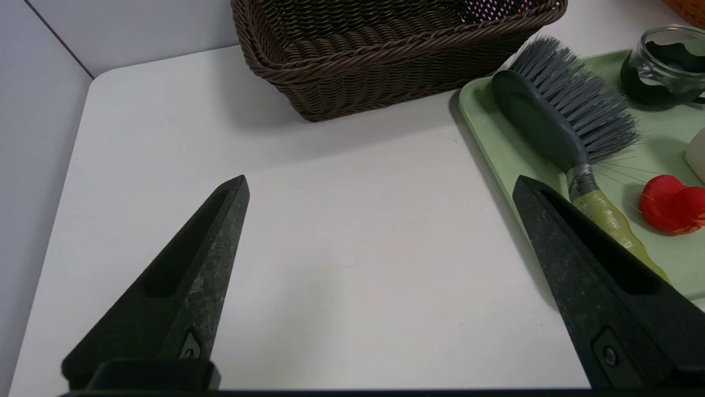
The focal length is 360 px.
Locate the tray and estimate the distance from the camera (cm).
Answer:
(484,127), 36.8 cm

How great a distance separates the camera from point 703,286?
0.893 ft

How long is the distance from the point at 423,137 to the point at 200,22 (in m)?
0.315

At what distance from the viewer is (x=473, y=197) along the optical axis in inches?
12.96

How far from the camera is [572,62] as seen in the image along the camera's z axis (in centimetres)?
34.0

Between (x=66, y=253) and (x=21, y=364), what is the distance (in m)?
0.095

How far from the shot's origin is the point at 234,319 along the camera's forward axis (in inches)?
11.33

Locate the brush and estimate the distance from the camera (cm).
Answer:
(562, 121), 30.8 cm

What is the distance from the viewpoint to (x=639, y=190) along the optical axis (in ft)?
1.040

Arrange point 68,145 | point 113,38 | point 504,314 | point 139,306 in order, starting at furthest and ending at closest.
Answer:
point 113,38
point 68,145
point 504,314
point 139,306

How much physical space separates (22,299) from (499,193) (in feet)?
1.441

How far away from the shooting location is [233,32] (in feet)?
1.516

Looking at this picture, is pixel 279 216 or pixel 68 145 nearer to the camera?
pixel 279 216

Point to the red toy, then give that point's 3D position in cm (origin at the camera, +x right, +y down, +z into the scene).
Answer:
[669,204], at (26.1, 0.7, 28.6)

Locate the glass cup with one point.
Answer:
[663, 68]

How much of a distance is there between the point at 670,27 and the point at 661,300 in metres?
0.439

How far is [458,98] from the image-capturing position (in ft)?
1.298

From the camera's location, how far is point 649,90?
34.8 centimetres

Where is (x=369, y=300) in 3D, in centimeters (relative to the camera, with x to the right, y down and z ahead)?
(1.6, 8.4, 28.8)

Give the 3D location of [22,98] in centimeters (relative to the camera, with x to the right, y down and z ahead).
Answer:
(-32.5, -9.7, 35.0)

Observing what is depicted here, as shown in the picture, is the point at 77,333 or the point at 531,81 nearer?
the point at 77,333
